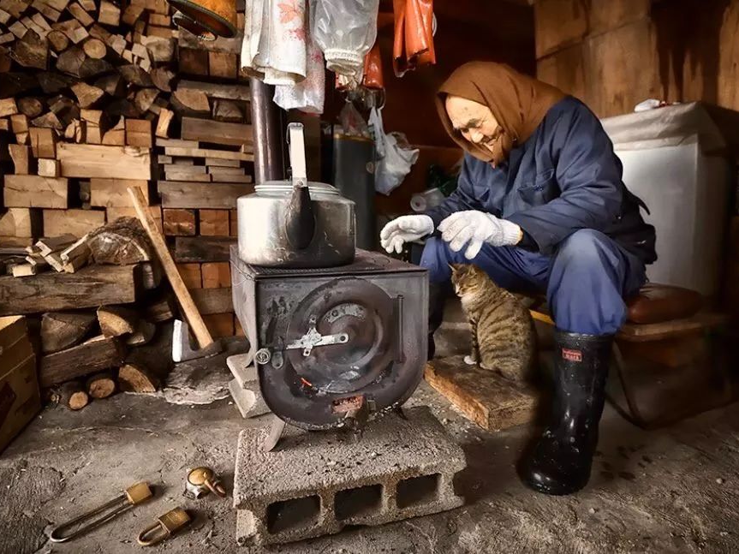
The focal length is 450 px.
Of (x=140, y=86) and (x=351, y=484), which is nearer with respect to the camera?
(x=351, y=484)

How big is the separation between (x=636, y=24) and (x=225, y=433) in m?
4.31

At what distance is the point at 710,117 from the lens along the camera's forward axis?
8.01ft

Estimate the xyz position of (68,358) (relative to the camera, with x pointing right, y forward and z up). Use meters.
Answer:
(-1.46, 2.19, -0.39)

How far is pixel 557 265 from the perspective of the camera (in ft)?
5.27

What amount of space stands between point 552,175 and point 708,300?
163 centimetres

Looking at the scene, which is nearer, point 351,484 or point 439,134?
point 351,484

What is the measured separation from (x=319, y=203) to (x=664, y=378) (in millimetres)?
2123

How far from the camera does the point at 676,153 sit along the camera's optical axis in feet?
8.47

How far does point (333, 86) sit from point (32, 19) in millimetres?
2030

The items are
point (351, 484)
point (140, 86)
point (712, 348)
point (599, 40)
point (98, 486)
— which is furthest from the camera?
point (599, 40)

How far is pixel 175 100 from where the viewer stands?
2.72 m

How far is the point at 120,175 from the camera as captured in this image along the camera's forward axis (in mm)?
2699

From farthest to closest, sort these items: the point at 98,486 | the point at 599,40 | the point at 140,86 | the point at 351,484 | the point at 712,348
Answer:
the point at 599,40 → the point at 140,86 → the point at 712,348 → the point at 98,486 → the point at 351,484

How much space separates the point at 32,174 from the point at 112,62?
0.80 metres

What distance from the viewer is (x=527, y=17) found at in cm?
467

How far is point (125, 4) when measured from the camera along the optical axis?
2.66m

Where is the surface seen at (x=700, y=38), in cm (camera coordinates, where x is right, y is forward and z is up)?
(247, 327, 178)

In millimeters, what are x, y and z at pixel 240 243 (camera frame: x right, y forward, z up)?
(-390, 1358, 101)

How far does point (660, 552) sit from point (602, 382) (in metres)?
0.52

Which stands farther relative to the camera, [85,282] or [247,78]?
[247,78]

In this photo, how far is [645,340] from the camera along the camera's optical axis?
1823 mm

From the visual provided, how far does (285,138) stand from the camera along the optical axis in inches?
90.0
